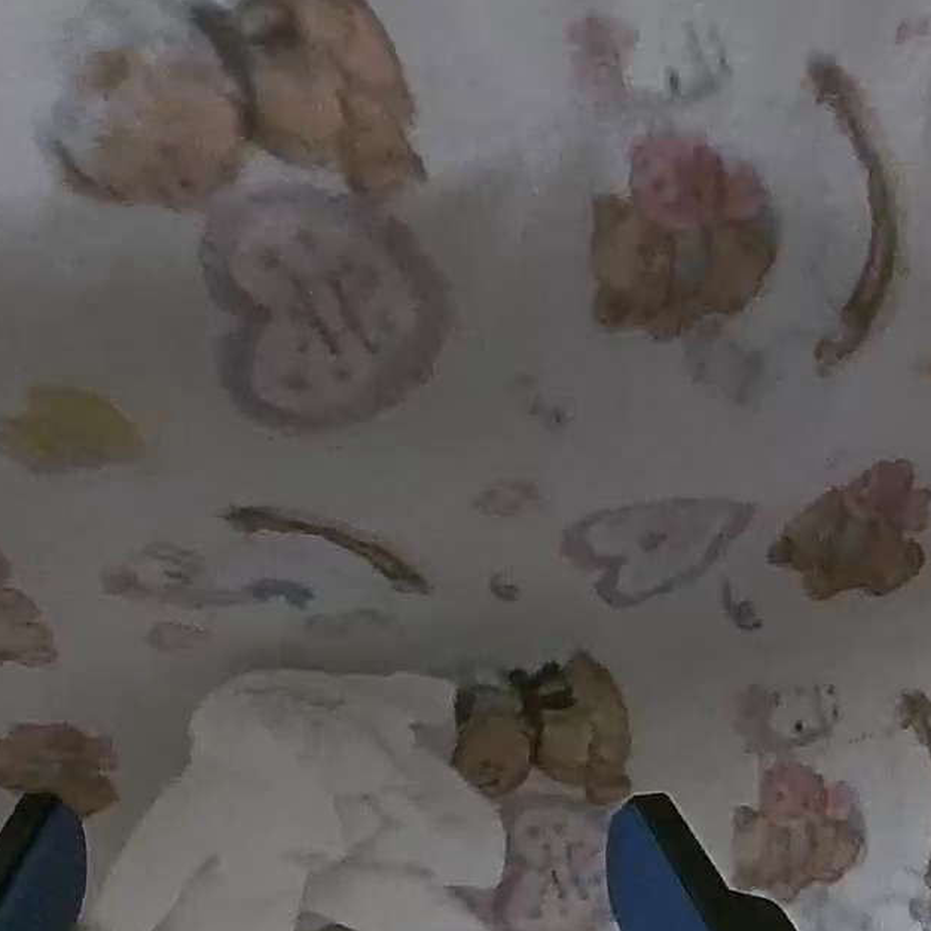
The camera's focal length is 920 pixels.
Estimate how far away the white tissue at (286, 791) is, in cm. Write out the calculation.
Physical span ≈ 4.4 cm
Edge pixels: (272, 672), (302, 920)
Apparent span = √((302 − 272)² + (920 − 672)²) = 250 px
Distance = focal length × physical span ÷ apparent span = 920 × 4.4 ÷ 250 = 16.2 cm
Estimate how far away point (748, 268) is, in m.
0.097
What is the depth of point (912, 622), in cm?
14.4
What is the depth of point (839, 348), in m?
0.105
